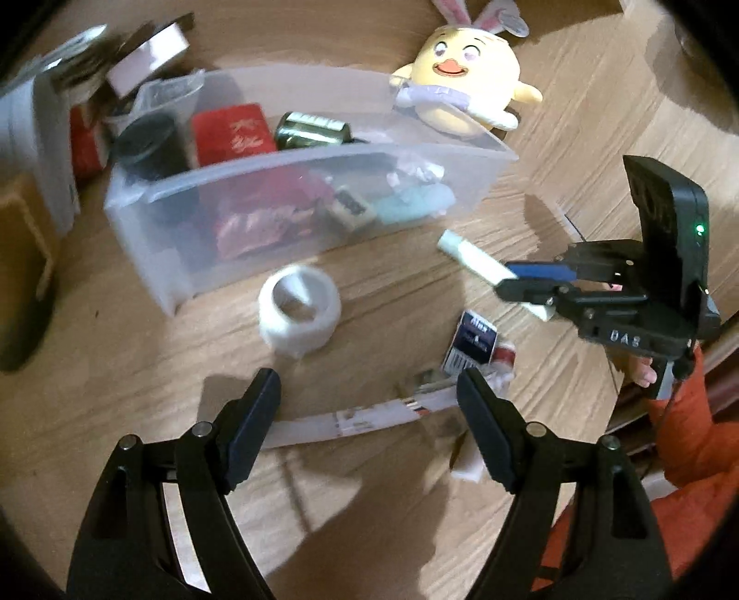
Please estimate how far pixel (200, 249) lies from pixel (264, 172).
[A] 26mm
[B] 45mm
B
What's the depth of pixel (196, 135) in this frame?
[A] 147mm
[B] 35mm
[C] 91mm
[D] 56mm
A
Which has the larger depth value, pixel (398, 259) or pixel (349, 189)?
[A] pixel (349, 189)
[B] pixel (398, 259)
B
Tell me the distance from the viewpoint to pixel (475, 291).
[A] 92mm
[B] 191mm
B
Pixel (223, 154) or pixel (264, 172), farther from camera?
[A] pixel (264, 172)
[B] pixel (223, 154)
B
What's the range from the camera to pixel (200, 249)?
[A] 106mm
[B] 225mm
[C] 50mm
A
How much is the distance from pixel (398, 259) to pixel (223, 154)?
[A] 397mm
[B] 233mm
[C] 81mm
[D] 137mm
D
